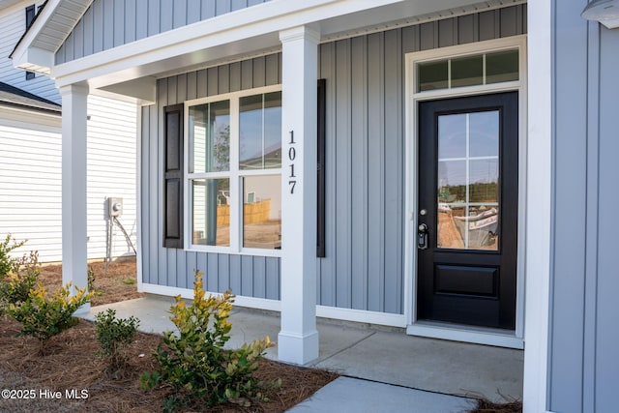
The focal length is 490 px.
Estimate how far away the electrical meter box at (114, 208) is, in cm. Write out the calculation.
Edges: (114, 197), (114, 217)
Actual size ≈ 39.7 cm
Size in the image = 217 - 197 = 20 px
Depth = focal length × actual size / size in the image = 490 × 39.7 / 20 = 972.6 cm
